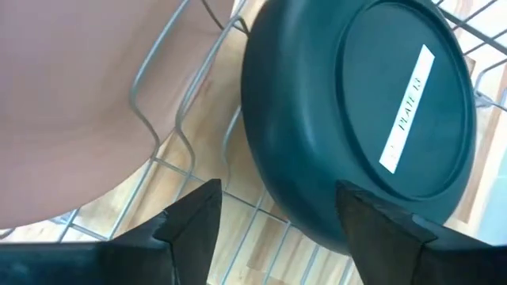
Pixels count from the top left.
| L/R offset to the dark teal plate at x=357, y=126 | right: 4.0 centimetres |
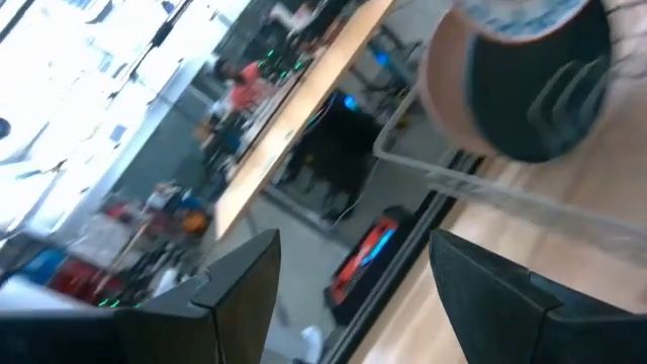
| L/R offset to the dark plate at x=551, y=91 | right: 23.3 centimetres |
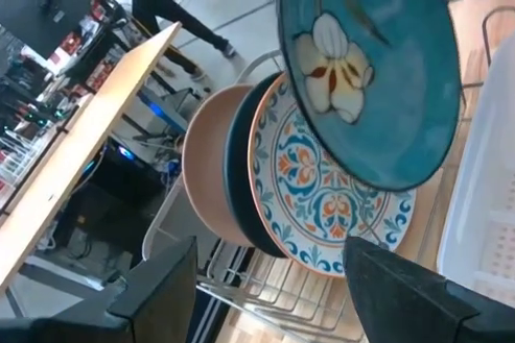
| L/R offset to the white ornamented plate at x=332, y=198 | right: 7.6 centimetres |
